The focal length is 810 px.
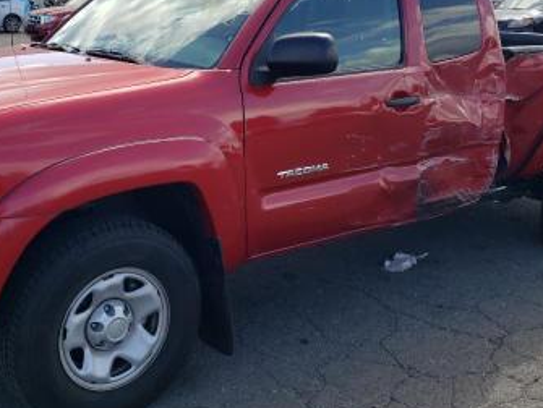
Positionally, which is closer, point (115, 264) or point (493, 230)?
point (115, 264)

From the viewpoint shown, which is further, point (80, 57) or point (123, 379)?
point (80, 57)

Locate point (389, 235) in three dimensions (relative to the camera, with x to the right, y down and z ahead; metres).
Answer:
(0.83, 0.22, 5.76)

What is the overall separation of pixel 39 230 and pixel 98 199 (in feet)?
0.93

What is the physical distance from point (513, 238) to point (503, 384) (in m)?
2.21

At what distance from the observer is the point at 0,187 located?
9.21ft

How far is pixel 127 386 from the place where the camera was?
329cm

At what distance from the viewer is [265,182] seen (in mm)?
3582

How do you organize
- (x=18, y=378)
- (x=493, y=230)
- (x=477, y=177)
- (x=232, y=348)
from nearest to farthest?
1. (x=18, y=378)
2. (x=232, y=348)
3. (x=477, y=177)
4. (x=493, y=230)

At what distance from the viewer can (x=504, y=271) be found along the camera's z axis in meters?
5.14

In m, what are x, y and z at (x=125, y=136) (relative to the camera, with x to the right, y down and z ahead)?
(-0.56, -0.26, 3.07)

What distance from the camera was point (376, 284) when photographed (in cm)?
489

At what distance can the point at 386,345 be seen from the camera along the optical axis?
13.4ft

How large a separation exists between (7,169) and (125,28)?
1496 mm

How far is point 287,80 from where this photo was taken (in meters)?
3.62

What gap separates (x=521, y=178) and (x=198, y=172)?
8.96 ft

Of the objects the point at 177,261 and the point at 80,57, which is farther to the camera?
the point at 80,57

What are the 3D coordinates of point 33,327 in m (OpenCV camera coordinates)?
(-0.86, 0.45, 2.95)

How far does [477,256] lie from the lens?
540 centimetres

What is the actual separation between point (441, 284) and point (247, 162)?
1.93 m

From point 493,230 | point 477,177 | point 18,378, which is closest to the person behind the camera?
point 18,378

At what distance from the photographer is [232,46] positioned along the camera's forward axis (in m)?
3.54

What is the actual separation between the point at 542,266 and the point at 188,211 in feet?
9.08
